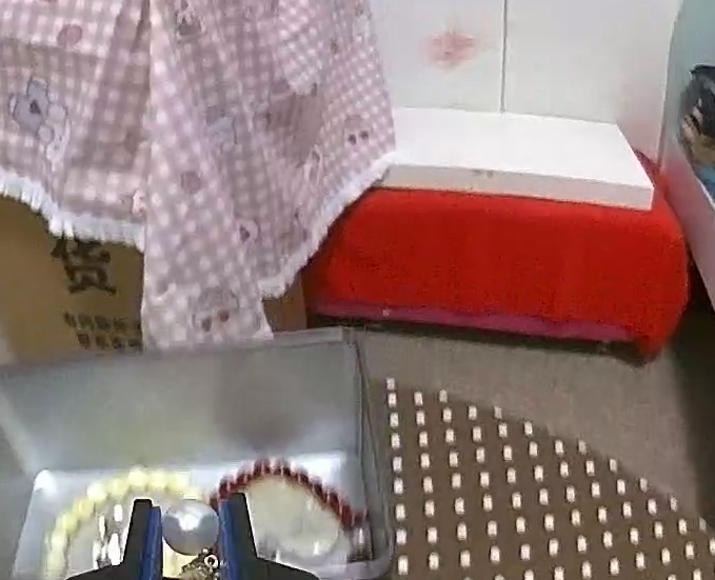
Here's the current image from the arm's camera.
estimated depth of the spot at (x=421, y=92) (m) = 1.42
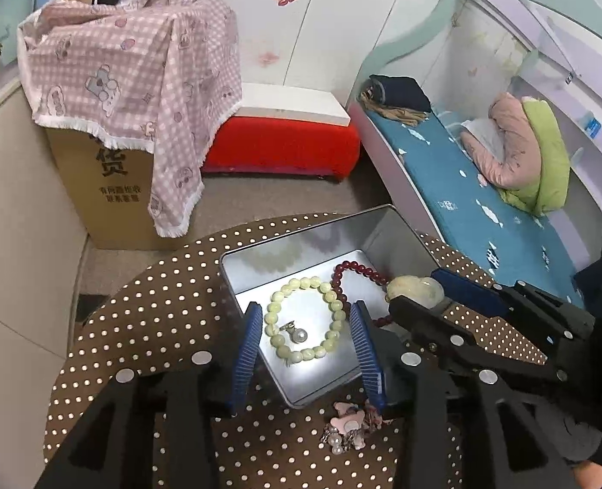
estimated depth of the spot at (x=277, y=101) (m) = 1.08
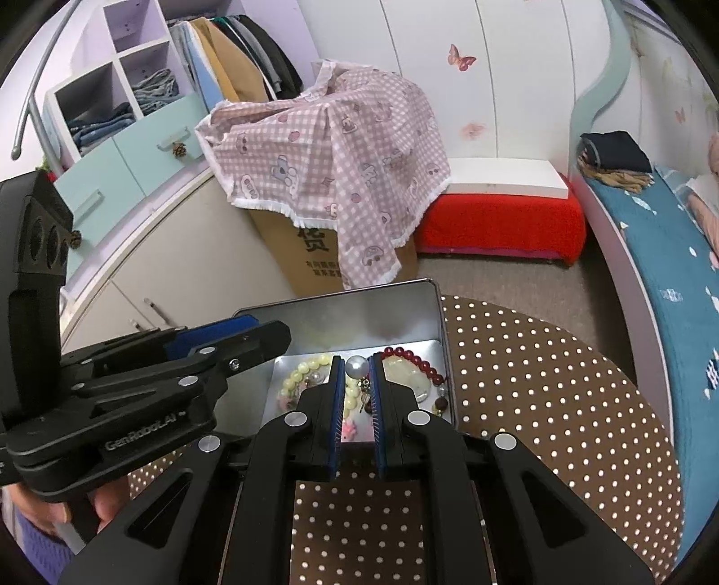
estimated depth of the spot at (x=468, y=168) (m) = 1.05
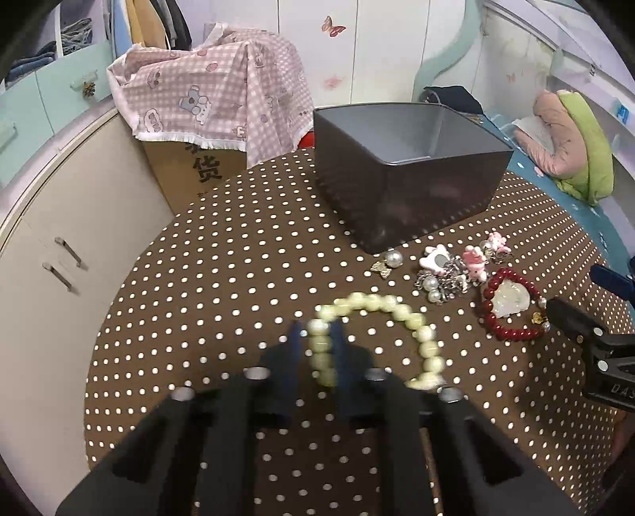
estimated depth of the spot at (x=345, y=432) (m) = 0.10
